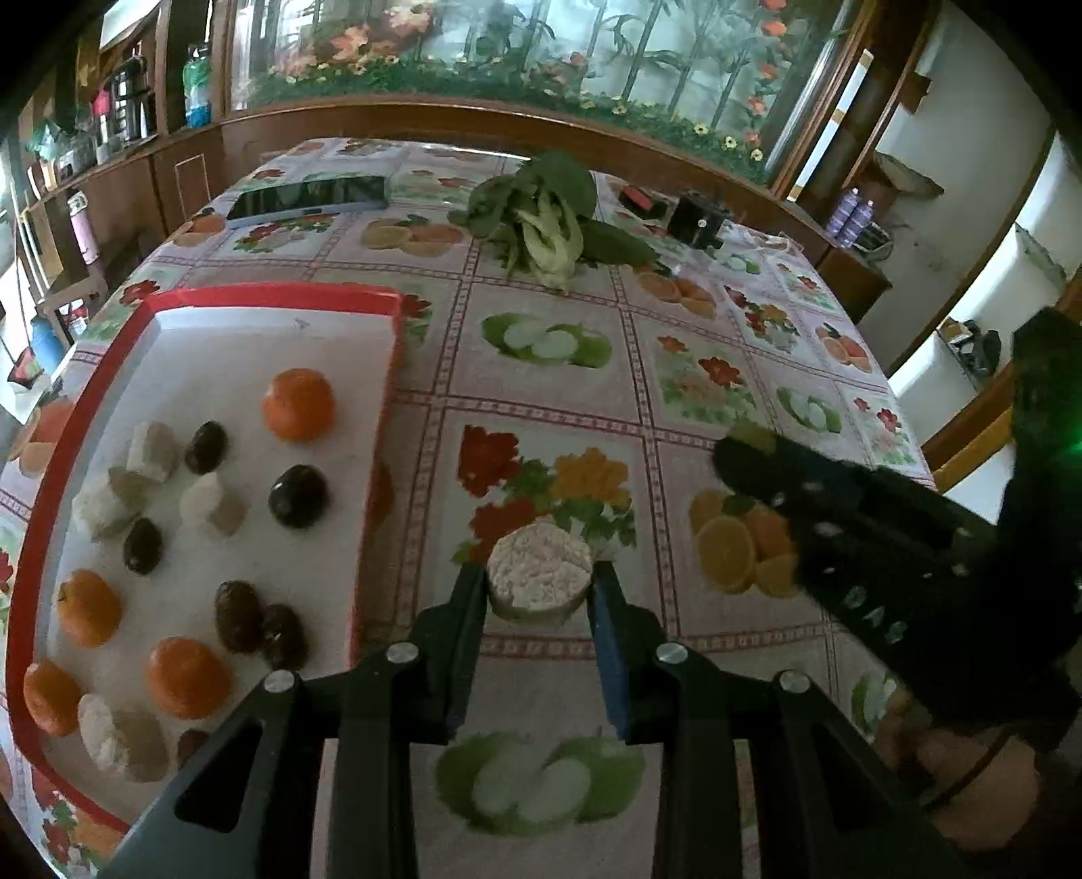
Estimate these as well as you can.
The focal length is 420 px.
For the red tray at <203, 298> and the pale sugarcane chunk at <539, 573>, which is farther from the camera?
The red tray is deeper.
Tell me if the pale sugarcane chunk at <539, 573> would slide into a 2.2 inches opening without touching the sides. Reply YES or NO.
YES.
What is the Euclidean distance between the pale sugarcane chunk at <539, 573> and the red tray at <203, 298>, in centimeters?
26.2 centimeters
